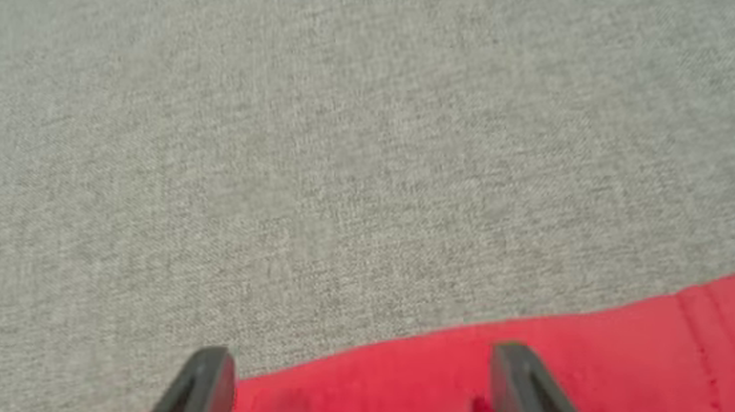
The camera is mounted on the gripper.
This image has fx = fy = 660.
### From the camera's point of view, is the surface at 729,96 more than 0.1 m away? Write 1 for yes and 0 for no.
1

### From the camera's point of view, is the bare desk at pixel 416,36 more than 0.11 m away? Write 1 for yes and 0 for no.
1

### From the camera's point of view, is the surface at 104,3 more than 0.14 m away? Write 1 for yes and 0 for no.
1

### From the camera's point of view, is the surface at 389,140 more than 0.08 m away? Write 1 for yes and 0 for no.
1

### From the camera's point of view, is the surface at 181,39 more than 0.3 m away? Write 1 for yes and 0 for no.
0

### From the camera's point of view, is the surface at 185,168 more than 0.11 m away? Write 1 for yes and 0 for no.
1

